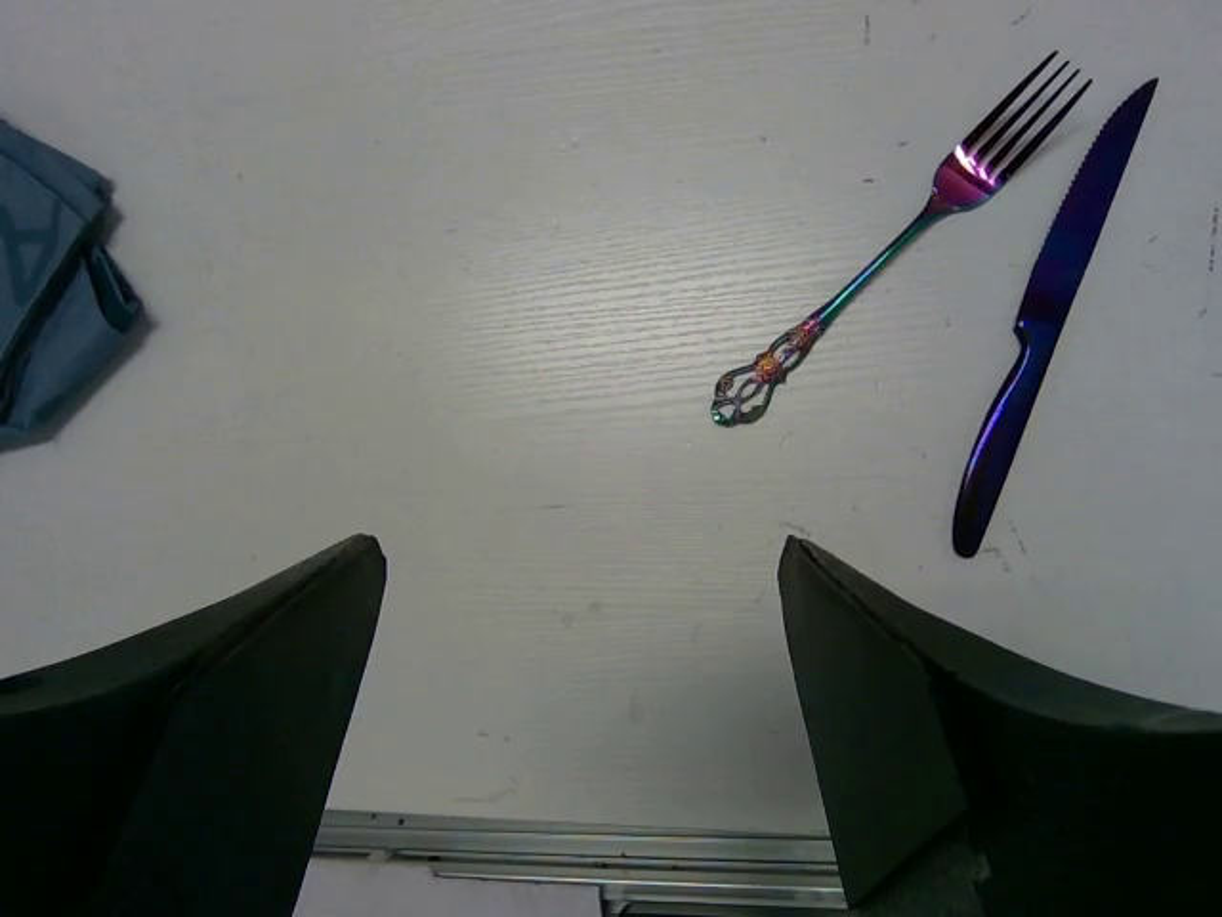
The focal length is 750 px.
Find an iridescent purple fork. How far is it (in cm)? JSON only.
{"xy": [986, 161], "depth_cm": 32.4}
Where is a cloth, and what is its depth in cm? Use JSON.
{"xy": [69, 306], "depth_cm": 41.9}
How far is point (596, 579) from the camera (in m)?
0.362
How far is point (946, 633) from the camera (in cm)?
9.5
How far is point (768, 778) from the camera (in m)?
0.346
